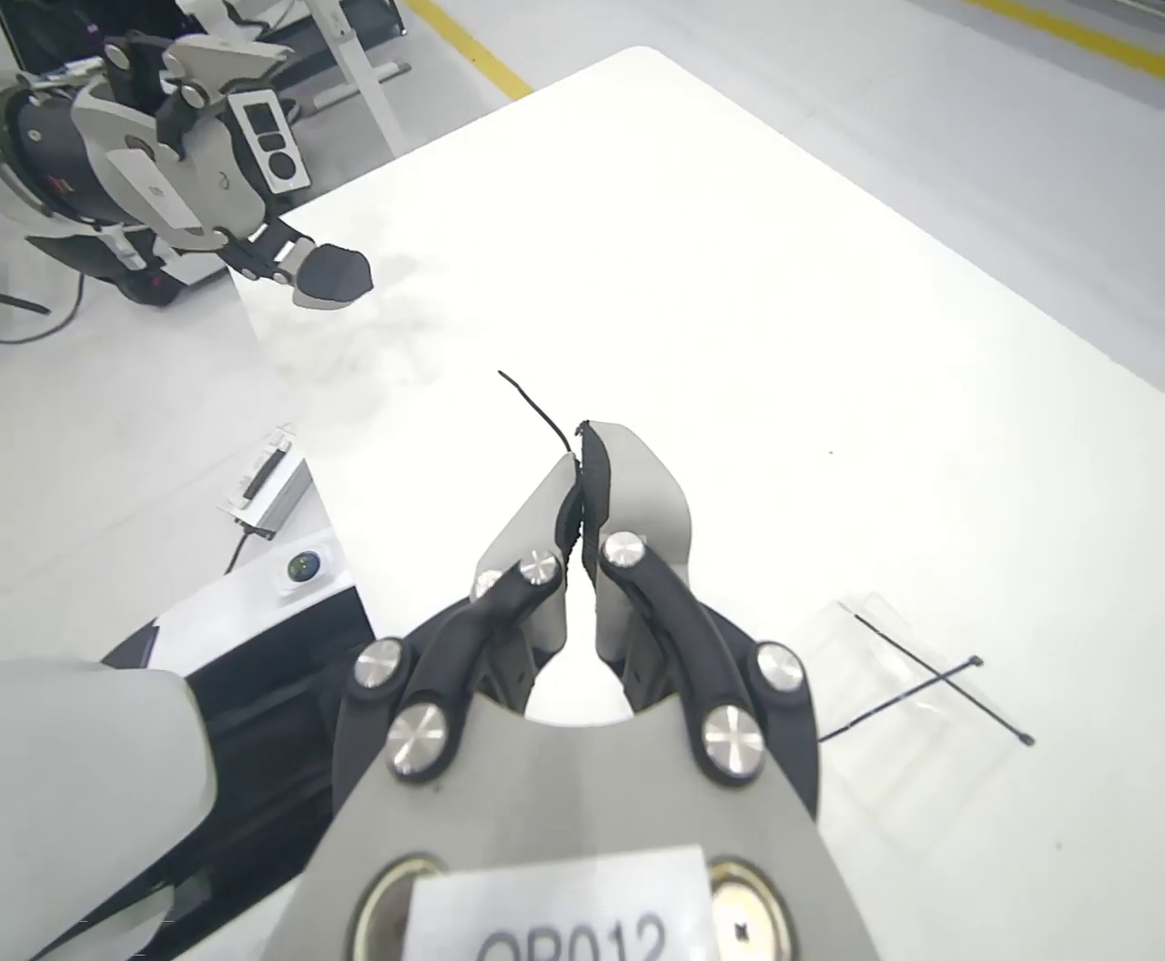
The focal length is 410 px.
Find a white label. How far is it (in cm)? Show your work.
Pixel: (644, 905)
Endpoints: (411, 903), (710, 903)
Size in the image = 710 - 411 = 299 px
True size: about 3.4 cm
Depth = focal length * true size / size in the image = 410 * 3.4 / 299 = 4.7 cm
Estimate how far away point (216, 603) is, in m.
0.649
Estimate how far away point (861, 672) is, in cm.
26.6
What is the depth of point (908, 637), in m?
0.271
